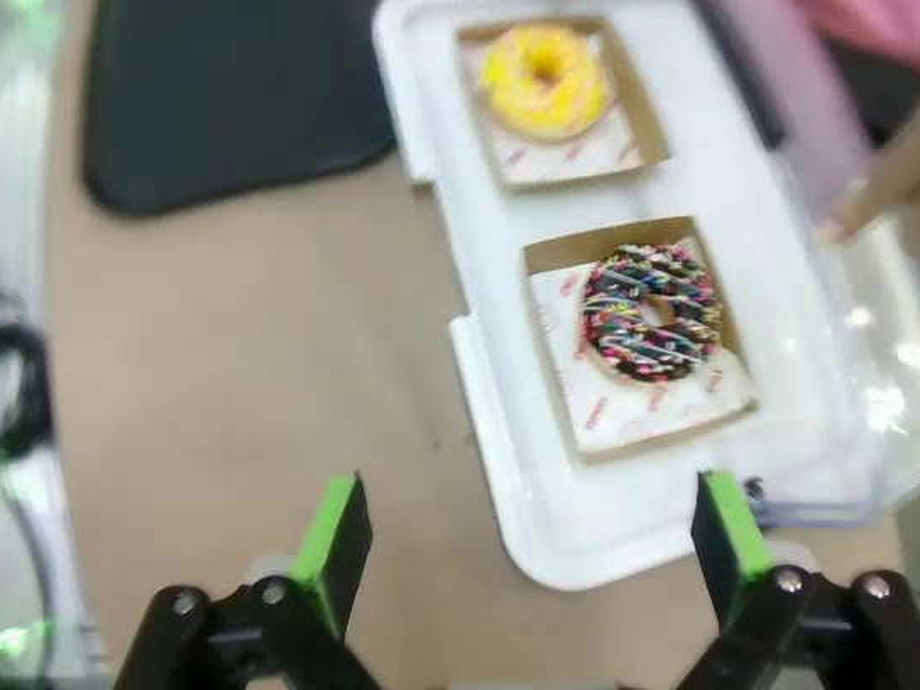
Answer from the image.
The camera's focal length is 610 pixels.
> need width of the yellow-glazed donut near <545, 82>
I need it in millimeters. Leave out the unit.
92
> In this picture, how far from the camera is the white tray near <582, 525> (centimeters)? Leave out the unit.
36.6
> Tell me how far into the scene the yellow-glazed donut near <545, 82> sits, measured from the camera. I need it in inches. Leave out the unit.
16.9
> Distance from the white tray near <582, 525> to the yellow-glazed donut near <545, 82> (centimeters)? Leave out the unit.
31.0
